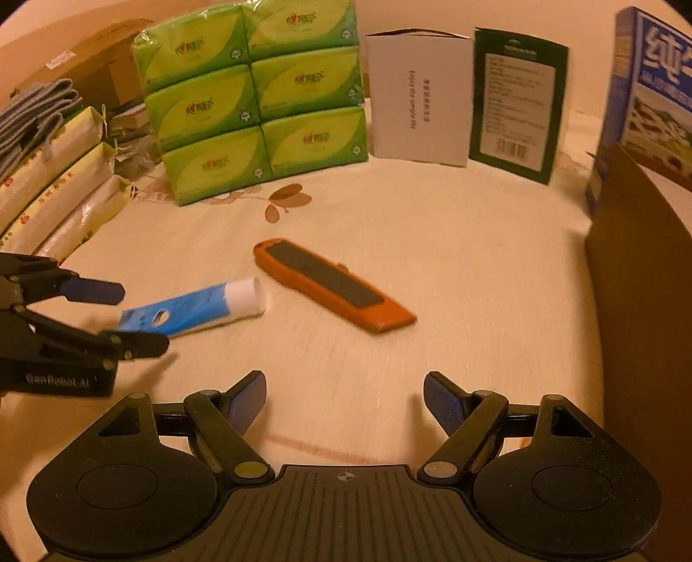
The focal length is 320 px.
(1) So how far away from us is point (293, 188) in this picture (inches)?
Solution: It's roughly 14.7 inches from the lens.
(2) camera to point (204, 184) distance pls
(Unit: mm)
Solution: Around 368 millimeters.
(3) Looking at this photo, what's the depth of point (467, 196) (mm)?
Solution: I'd say 336 millimeters.
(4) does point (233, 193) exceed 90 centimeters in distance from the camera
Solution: No.
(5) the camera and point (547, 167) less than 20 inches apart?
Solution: Yes.
